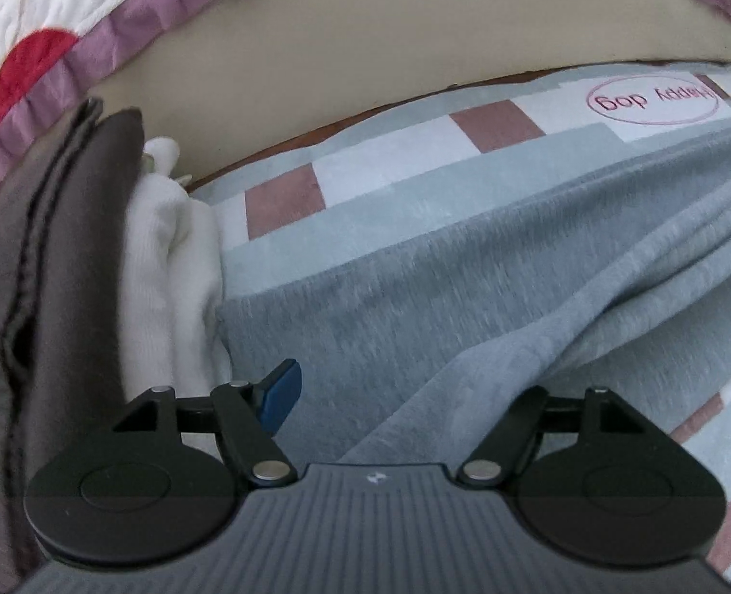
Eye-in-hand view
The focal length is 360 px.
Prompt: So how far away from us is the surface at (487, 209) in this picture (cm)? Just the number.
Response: 23.7

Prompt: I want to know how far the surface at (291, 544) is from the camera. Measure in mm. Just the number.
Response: 44

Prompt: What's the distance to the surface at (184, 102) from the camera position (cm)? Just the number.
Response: 25.1

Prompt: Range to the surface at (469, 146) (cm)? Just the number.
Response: 27.9

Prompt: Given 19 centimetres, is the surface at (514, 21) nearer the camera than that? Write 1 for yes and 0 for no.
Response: 0

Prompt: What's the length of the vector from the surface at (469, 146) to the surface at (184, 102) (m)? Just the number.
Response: 0.253

